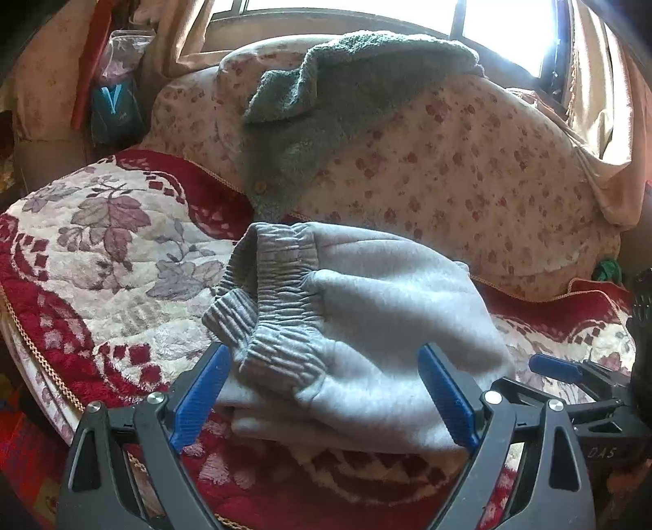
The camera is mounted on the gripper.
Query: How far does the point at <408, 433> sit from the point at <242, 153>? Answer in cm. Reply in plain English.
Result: Straight-line distance, the point at <242, 153> to the point at <408, 433>: 55.4 cm.
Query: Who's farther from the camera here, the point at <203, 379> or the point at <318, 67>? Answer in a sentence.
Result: Out of the point at <203, 379> and the point at <318, 67>, the one further from the camera is the point at <318, 67>.
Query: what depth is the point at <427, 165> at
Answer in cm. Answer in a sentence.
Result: The point at <427, 165> sits 47.1 cm from the camera.
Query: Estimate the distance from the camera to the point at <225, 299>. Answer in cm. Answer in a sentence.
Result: From the viewpoint of this photo, the point at <225, 299> is 16.9 cm away.
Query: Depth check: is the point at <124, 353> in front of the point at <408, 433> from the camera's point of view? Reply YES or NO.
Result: NO.
